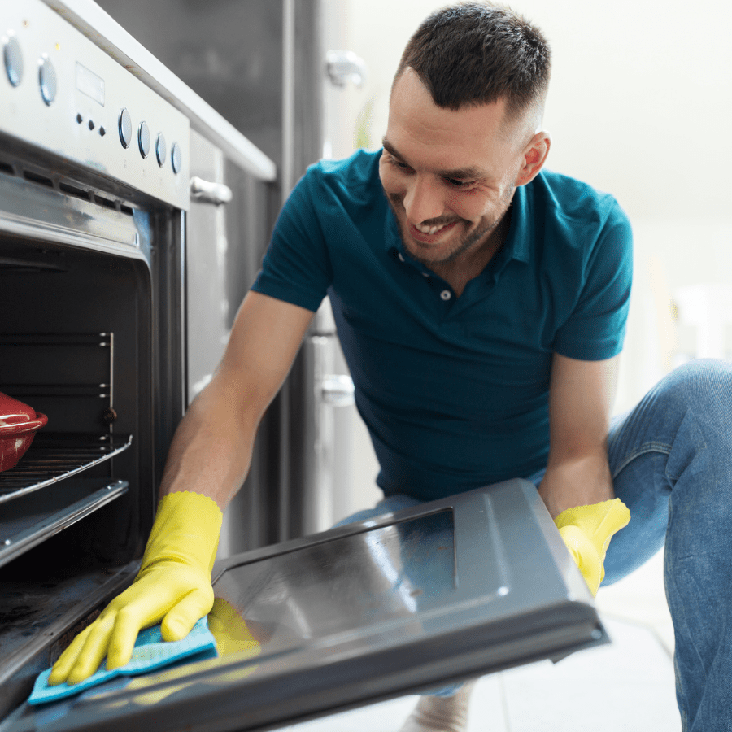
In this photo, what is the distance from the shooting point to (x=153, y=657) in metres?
0.63

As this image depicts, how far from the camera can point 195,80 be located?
163cm

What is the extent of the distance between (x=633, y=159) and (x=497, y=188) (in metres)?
3.19

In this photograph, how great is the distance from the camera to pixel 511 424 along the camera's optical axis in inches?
53.6

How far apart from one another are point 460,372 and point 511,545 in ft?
2.10

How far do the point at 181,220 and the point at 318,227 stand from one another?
0.34 m

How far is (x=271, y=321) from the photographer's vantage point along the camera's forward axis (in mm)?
1233

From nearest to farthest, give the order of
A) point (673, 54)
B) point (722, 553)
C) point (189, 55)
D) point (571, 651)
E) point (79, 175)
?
point (571, 651)
point (79, 175)
point (722, 553)
point (189, 55)
point (673, 54)

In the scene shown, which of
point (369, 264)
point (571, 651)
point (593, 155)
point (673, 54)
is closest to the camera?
point (571, 651)

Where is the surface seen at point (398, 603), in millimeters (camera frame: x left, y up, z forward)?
(-29, -214, 610)

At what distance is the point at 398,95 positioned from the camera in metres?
1.04

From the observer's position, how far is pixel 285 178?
163cm

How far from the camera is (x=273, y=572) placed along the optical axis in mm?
842

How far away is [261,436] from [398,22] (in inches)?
76.8

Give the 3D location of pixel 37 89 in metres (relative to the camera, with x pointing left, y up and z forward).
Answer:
(0.31, 0.26, 0.63)

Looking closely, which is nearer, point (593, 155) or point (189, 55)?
point (189, 55)

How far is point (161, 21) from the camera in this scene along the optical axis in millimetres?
1601

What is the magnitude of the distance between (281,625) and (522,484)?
1.42ft

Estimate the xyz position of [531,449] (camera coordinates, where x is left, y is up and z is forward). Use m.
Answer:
(-0.34, -0.17, 1.40)

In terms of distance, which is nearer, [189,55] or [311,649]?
[311,649]

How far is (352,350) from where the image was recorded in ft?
4.52

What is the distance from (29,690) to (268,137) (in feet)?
4.26

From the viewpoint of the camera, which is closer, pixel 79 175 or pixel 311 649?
pixel 311 649
